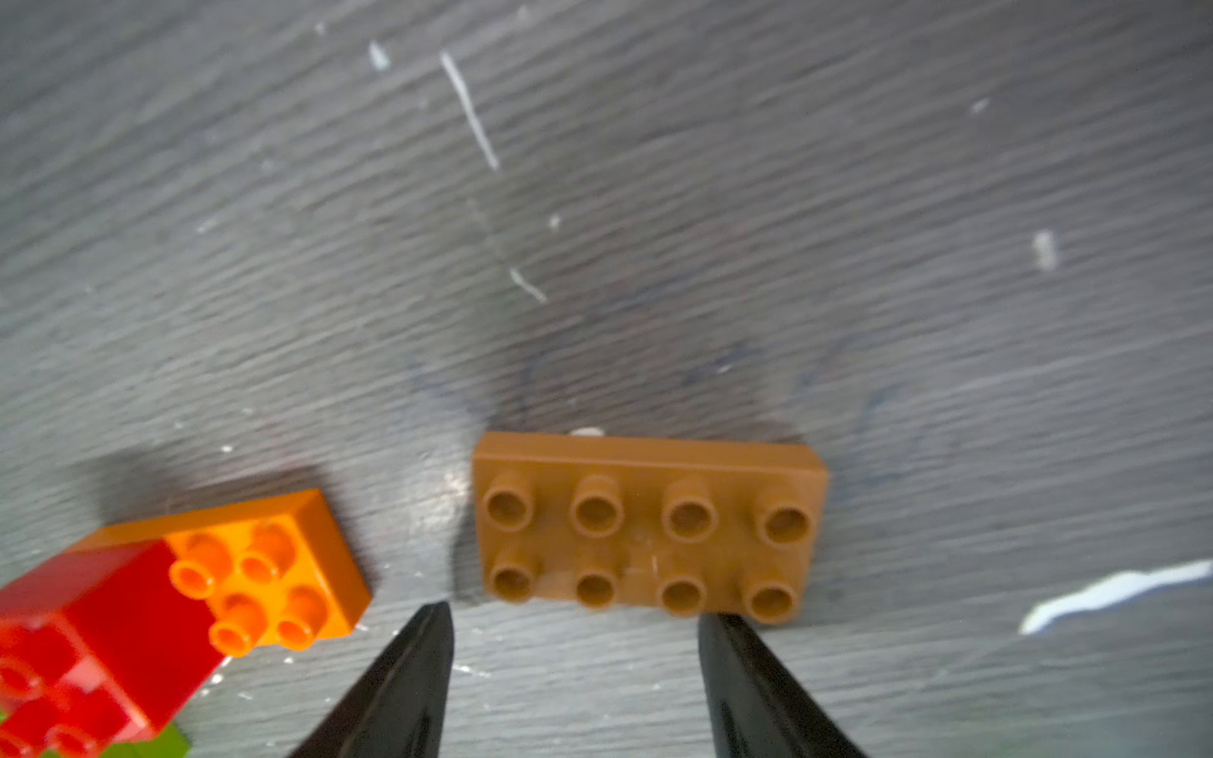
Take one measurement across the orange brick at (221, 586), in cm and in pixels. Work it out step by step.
Real size ≈ 3.2 cm
Edges: (208, 509), (234, 655)
Apparent size = √((234 - 208)² + (655 - 509)²) = 148 px
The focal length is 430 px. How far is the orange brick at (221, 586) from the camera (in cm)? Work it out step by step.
Distance = focal length · real size / apparent size = 430 · 3.2 / 148 = 9.3 cm
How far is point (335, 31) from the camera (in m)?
0.064
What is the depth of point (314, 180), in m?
0.071
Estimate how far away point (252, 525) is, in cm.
9.0
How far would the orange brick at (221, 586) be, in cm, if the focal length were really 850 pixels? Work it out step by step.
Distance = focal length · real size / apparent size = 850 · 3.2 / 148 = 18.4 cm
